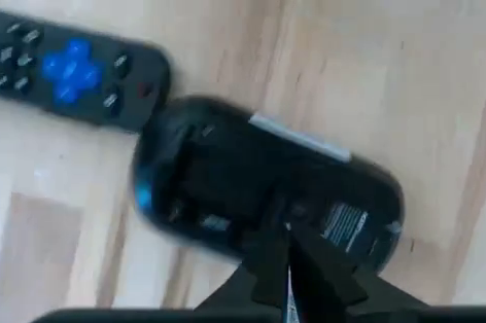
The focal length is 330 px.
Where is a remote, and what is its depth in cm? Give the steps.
Location: (43, 64)
Edge pixels: (36, 105), (54, 24)
Size in pixels = √((54 - 36)² + (105 - 24)²) = 83 px
True size ≈ 3.8 cm
Distance = focal length × true size / size in pixels = 330 × 3.8 / 83 = 15.1 cm
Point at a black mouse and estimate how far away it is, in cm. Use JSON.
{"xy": [264, 207], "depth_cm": 13.1}
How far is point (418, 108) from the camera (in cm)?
14.9
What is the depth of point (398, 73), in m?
0.15
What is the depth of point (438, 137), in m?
0.15
